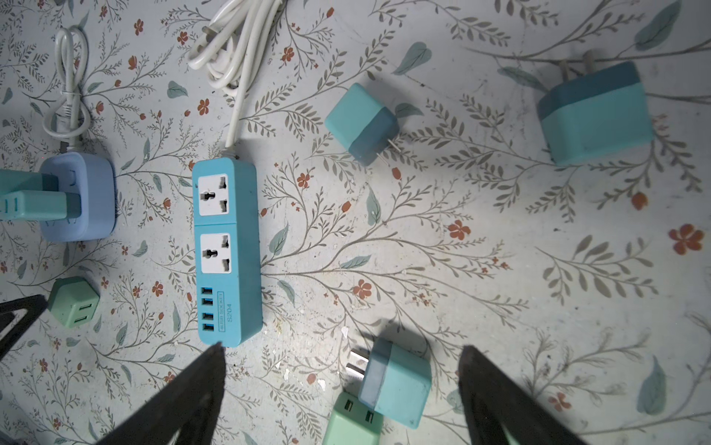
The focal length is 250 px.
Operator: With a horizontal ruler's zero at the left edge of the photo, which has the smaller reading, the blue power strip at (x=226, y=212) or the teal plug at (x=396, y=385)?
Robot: The blue power strip
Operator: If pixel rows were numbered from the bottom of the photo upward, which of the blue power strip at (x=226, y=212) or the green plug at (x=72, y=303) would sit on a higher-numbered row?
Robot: The blue power strip
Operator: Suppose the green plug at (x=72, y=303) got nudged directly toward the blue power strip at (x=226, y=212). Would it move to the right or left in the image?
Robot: Right
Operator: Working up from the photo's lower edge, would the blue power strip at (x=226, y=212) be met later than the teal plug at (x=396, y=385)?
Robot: Yes
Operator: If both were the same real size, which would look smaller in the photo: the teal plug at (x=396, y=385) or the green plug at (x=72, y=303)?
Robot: The green plug
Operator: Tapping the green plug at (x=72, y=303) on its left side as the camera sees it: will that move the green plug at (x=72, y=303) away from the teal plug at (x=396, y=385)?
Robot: No
